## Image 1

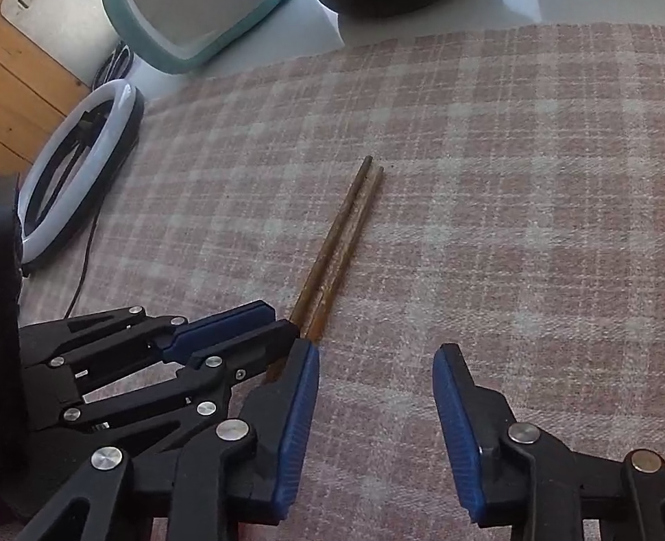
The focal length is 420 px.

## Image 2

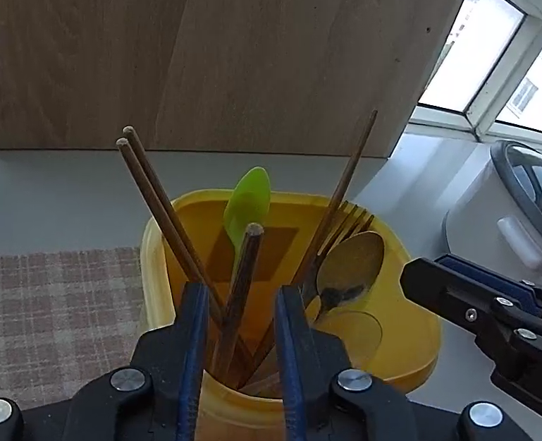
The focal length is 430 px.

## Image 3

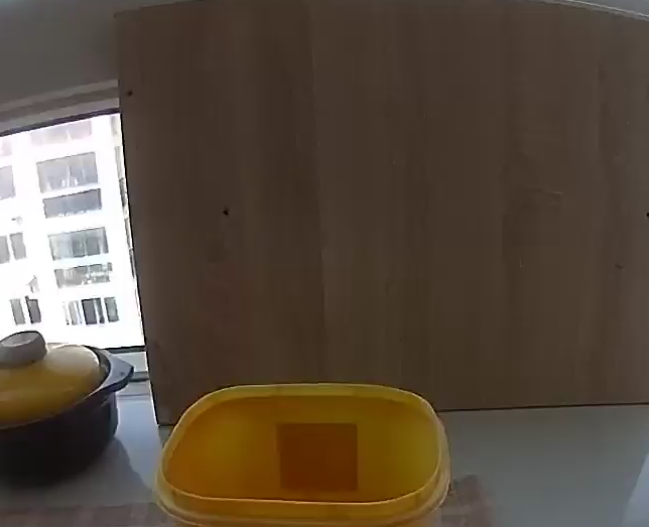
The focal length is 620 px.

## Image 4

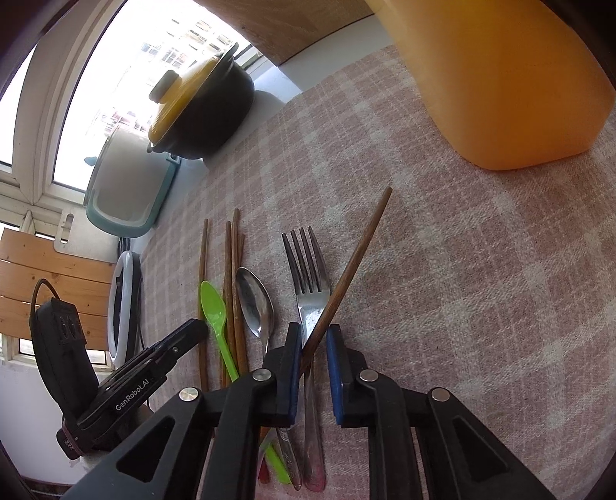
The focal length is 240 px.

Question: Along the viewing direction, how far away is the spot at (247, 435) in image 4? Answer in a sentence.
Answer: In camera coordinates, the spot at (247, 435) in image 4 has a depth of 47 millimeters.

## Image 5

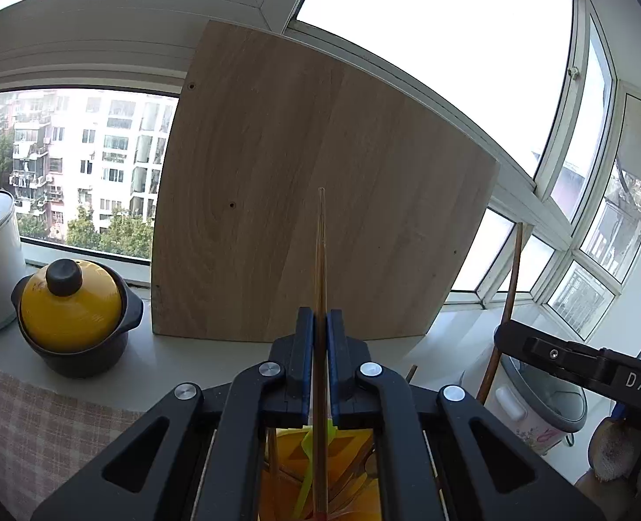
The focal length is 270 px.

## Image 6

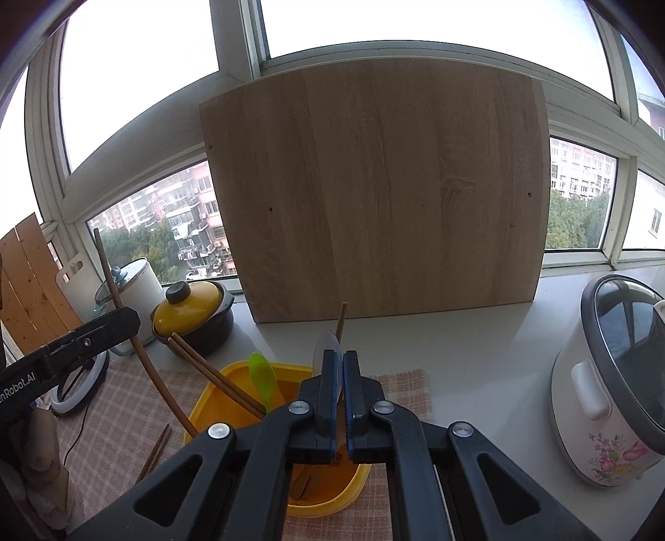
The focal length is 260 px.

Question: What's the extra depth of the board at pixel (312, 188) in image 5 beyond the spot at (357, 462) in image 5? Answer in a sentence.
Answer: Behind the spot at (357, 462) in image 5, at a greater camera distance, sits the board at pixel (312, 188) in image 5, by 139 millimeters.

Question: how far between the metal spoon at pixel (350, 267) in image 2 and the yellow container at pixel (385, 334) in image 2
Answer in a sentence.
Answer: The segment joining the metal spoon at pixel (350, 267) in image 2 and the yellow container at pixel (385, 334) in image 2 has a length of 45 millimeters.

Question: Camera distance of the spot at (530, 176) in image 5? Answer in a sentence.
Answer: The depth of the spot at (530, 176) in image 5 is 634 millimeters.

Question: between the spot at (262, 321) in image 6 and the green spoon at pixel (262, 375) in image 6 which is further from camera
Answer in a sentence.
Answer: Given the spot at (262, 321) in image 6 and the green spoon at pixel (262, 375) in image 6, the farther one from the lens is the spot at (262, 321) in image 6.

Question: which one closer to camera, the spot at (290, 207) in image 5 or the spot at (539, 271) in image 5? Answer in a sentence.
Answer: Between the spot at (290, 207) in image 5 and the spot at (539, 271) in image 5, the lens is nearest to the spot at (290, 207) in image 5.

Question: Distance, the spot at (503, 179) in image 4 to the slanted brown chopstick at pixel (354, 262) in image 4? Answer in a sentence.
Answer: The slanted brown chopstick at pixel (354, 262) in image 4 lies at a distance from the spot at (503, 179) in image 4 of about 96 millimeters.

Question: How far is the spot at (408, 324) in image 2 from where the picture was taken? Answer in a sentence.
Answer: The depth of the spot at (408, 324) in image 2 is 225 millimeters.

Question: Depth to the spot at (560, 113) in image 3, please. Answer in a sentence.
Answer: The spot at (560, 113) in image 3 lies at roughly 552 millimeters from the camera.

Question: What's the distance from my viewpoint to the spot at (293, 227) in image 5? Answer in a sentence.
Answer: The depth of the spot at (293, 227) in image 5 is 334 millimeters.

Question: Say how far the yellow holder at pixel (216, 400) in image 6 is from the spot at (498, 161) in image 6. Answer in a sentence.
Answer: Taking depth into account, the yellow holder at pixel (216, 400) in image 6 and the spot at (498, 161) in image 6 are 459 millimeters apart.

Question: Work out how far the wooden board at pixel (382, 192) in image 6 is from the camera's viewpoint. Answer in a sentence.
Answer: The wooden board at pixel (382, 192) in image 6 is at a depth of 333 millimeters.

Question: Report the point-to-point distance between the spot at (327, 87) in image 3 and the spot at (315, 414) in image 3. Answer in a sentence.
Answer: The segment joining the spot at (327, 87) in image 3 and the spot at (315, 414) in image 3 has a length of 310 millimeters.

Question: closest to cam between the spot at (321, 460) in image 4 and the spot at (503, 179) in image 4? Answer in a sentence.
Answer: Out of the spot at (321, 460) in image 4 and the spot at (503, 179) in image 4, closest to the camera is the spot at (503, 179) in image 4.

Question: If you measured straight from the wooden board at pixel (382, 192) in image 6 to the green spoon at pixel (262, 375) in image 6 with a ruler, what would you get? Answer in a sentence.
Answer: The wooden board at pixel (382, 192) in image 6 and the green spoon at pixel (262, 375) in image 6 are 278 millimeters apart.

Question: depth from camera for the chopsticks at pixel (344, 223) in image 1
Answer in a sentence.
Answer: The distance between the lens and the chopsticks at pixel (344, 223) in image 1 is 217 millimeters.

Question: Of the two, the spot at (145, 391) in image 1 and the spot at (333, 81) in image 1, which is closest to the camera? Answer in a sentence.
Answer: In the comparison between the spot at (145, 391) in image 1 and the spot at (333, 81) in image 1, the closer to the camera is the spot at (145, 391) in image 1.

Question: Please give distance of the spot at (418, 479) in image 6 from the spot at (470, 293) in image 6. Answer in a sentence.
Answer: The distance from the spot at (418, 479) in image 6 to the spot at (470, 293) in image 6 is 412 millimeters.

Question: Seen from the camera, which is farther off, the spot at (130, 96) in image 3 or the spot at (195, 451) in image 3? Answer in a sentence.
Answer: As for the spot at (130, 96) in image 3 and the spot at (195, 451) in image 3, the farther away is the spot at (130, 96) in image 3.

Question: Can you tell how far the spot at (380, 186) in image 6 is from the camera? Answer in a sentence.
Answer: The distance from the camera to the spot at (380, 186) in image 6 comes out to 330 millimeters.

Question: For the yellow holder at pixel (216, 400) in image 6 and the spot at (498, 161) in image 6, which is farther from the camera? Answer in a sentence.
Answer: Seen from the camera, of the yellow holder at pixel (216, 400) in image 6 and the spot at (498, 161) in image 6 the further one is the spot at (498, 161) in image 6.

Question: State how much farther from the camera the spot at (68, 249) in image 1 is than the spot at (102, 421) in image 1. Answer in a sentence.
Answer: Relative to the spot at (102, 421) in image 1, the spot at (68, 249) in image 1 is further back by 247 millimeters.

